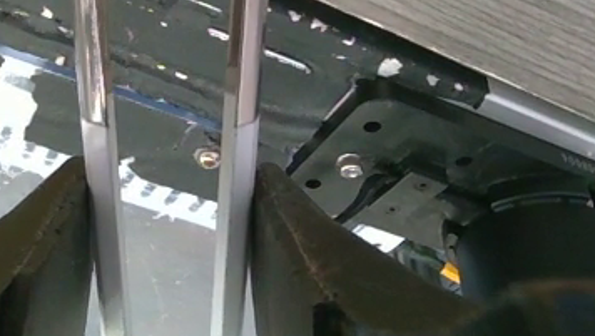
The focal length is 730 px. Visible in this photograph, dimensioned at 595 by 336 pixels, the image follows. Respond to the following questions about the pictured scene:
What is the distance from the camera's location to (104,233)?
130 mm

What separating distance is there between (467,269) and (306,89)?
9.5cm

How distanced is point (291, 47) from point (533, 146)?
101mm

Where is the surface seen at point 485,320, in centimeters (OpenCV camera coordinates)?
(1.0, 0.8, 4.4)

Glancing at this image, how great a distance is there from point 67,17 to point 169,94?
4.8cm

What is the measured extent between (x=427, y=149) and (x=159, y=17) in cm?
11.1

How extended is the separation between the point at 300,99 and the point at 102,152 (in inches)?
5.69

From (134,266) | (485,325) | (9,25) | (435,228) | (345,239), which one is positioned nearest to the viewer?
(485,325)

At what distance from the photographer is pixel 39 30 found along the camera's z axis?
0.776ft

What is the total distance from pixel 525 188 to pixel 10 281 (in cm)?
23.7

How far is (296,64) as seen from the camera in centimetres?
25.2

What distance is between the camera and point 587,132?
0.284 meters

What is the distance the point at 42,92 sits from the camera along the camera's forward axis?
0.257 m

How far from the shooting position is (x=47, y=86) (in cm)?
25.4

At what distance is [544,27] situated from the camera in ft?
0.790

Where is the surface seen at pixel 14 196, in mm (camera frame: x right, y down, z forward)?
(-126, 13, 310)

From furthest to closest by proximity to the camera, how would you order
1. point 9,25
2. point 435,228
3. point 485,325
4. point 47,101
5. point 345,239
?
point 435,228 → point 47,101 → point 9,25 → point 345,239 → point 485,325

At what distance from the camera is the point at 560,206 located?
0.938ft

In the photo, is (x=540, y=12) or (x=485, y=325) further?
(x=540, y=12)

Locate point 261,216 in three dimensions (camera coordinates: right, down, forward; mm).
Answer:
(-6, 8, 120)

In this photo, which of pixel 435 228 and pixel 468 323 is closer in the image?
pixel 468 323

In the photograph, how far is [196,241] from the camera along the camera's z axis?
0.341m
